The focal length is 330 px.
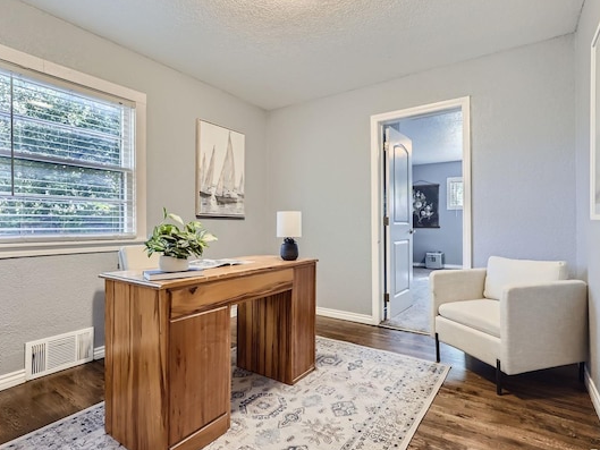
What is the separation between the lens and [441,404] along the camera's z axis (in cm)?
199

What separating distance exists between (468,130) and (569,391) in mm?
2123

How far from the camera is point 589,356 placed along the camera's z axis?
2.12 metres

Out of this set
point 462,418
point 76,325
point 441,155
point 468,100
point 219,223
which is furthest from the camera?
point 441,155

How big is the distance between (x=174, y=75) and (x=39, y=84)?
1.17 m

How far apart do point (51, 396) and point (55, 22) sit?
2.55 metres

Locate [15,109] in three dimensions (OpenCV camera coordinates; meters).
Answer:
(-1.90, -0.77, 2.23)

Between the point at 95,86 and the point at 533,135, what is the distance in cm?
354

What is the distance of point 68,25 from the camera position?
97.2 inches

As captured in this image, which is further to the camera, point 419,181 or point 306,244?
point 419,181

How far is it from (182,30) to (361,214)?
2.38 metres

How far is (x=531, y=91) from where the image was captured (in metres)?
2.75

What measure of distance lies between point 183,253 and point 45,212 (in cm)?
145

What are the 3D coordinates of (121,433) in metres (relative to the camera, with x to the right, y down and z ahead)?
(-0.86, 1.00, 1.62)

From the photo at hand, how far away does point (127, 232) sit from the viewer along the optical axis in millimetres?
2868

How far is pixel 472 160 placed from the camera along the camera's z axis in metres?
3.03

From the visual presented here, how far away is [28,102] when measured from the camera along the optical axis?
2.30 m

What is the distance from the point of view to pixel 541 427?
1.74 metres

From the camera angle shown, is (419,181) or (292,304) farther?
(419,181)

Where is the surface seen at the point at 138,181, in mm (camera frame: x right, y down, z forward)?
(-1406, -376, 2919)

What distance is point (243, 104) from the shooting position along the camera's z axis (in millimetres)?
4051

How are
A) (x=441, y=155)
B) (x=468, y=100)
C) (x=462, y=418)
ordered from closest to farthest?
(x=462, y=418) < (x=468, y=100) < (x=441, y=155)

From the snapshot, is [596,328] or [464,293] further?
[464,293]
